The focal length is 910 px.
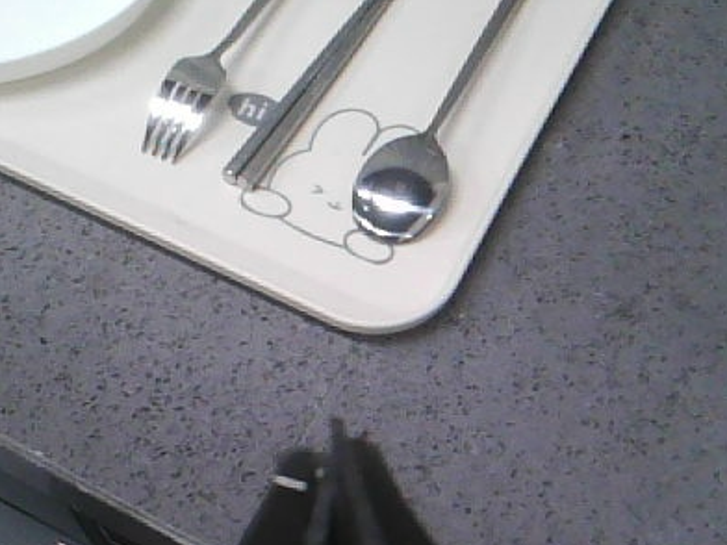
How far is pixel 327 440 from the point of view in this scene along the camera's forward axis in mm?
314

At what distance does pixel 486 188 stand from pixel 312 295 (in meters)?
0.088

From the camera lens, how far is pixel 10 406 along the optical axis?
31.5 centimetres

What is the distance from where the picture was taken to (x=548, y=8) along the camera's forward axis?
0.436 metres

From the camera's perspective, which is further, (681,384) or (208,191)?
(208,191)

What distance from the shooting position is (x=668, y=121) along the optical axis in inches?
15.78

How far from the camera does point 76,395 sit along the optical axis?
318mm

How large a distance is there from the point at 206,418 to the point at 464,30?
222 mm

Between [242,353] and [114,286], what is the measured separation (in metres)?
0.058

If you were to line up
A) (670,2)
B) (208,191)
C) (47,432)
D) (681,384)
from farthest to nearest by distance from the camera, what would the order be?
(670,2)
(208,191)
(681,384)
(47,432)

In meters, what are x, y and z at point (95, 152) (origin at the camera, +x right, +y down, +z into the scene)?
(-0.112, -0.050, 0.378)

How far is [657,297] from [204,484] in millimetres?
181

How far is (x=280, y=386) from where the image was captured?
324mm

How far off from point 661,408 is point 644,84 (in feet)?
0.522

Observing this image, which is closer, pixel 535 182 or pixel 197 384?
pixel 197 384

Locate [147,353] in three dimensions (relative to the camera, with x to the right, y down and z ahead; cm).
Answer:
(-7.9, 2.9, 32.9)

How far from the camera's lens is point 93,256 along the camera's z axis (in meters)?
0.352

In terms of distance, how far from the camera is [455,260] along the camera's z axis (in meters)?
0.350

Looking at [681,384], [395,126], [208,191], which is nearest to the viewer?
[681,384]

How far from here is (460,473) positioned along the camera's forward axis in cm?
30.9

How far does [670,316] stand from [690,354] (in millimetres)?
17

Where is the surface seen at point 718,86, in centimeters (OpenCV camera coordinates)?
(15.6, -8.2, 41.4)

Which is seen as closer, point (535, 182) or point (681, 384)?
point (681, 384)
